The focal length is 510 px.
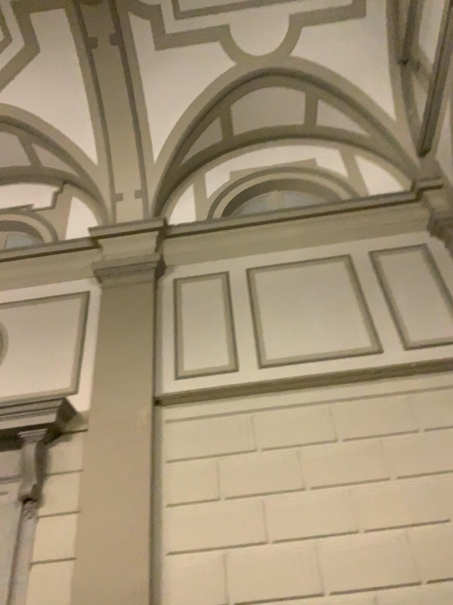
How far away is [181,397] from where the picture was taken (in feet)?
14.6

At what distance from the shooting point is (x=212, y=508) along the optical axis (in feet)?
12.6

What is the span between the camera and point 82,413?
171 inches

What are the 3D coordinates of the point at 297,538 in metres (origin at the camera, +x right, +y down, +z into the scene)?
(0.52, 1.73, 3.62)

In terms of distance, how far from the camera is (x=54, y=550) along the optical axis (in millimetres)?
3799

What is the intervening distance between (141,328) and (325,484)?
7.20 feet

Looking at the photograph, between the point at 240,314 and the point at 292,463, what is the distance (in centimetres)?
157

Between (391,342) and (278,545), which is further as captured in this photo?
(391,342)

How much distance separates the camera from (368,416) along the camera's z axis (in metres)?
4.13

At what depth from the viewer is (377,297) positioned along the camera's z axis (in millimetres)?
4863

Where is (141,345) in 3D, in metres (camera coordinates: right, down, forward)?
(-0.79, 0.45, 4.73)

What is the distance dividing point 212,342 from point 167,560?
74.0 inches

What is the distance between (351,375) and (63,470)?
100 inches

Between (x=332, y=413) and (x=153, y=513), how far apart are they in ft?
5.34

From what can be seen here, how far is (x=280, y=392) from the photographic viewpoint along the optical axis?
4371mm

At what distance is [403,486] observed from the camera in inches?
147

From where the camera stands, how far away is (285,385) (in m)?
4.39

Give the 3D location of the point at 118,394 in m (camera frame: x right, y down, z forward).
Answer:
(-0.94, 0.86, 4.41)

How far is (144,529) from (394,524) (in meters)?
1.80
